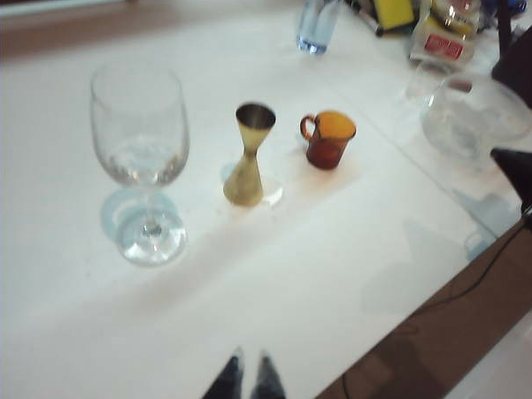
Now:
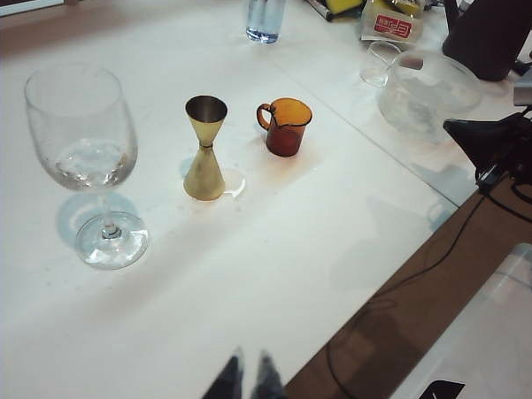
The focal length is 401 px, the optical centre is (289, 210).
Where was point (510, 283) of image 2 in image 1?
out of view
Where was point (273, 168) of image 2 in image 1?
[311, 180]
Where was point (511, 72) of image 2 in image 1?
out of view
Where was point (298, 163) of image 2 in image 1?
[337, 177]
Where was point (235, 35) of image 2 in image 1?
[286, 44]
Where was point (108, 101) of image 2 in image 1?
[166, 102]
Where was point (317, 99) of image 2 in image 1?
[360, 114]
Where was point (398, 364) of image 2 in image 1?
[413, 390]
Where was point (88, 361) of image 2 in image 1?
[116, 354]
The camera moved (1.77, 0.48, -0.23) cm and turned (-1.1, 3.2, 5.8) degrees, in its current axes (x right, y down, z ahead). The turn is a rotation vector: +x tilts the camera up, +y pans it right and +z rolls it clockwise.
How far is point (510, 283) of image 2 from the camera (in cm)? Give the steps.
Match in image 1: out of view, so can't triangulate
Depth by eye ≈ 51.9 cm
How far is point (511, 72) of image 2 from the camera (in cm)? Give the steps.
Match in image 1: out of view, so can't triangulate
Depth by eye ≈ 86.2 cm
